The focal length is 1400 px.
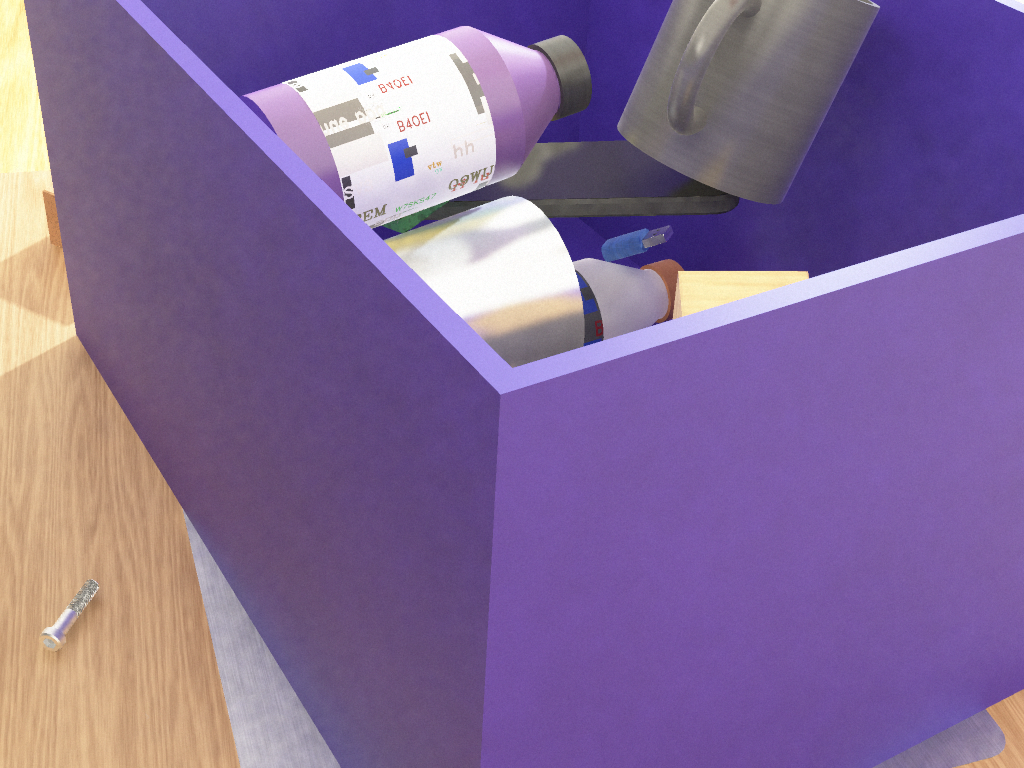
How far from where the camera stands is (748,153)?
0.532m

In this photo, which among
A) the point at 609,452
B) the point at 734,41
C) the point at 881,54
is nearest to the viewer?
the point at 609,452

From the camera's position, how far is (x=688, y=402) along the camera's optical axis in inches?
13.27

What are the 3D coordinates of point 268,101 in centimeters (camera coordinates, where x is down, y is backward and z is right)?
(-9.6, -47.5, -8.3)

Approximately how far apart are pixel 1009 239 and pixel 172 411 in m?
0.337

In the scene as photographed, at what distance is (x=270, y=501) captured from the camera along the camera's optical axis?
479 millimetres

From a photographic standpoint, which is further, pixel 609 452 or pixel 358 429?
pixel 358 429

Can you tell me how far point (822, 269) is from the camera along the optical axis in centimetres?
64.7

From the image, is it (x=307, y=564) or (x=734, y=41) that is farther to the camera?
(x=734, y=41)

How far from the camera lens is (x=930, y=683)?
0.491 m

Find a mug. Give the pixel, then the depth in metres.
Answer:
(743, 88), 0.522 metres

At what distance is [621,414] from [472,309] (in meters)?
0.207

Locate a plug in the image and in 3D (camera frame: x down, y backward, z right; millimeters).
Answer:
[634,243], at (-68, -674, 59)

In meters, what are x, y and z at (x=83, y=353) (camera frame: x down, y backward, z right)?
(-0.015, -0.690, -0.211)

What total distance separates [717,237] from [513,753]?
389mm

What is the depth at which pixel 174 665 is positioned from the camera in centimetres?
52.7

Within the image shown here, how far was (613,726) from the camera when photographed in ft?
1.301

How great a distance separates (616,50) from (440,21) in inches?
3.85

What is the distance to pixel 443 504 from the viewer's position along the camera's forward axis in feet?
1.135
